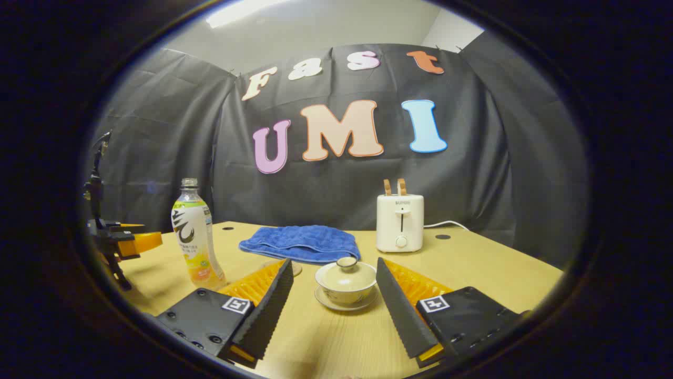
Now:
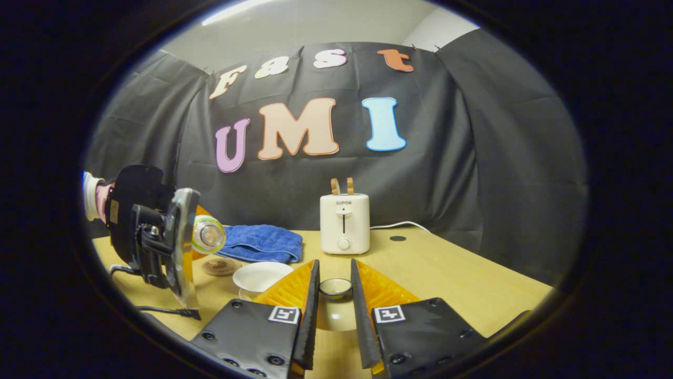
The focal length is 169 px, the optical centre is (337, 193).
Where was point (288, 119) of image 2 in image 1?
[332, 121]
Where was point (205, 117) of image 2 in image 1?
[240, 119]
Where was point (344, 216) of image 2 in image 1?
[402, 215]
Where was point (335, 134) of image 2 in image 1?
[379, 136]
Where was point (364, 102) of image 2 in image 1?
[403, 104]
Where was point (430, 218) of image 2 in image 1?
[470, 217]
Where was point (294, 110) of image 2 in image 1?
[336, 112]
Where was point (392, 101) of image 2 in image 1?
[430, 103]
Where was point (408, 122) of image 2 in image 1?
[446, 124]
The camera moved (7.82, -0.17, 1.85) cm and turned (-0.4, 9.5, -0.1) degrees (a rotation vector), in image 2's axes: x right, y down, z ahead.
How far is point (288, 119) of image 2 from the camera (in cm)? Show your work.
Same point in image 1: (332, 121)
Lens distortion: too large to triangulate
Depth ≈ 70.6 cm
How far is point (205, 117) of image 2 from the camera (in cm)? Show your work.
Same point in image 1: (240, 119)
Lens distortion: too large to triangulate
Depth ≈ 73.5 cm
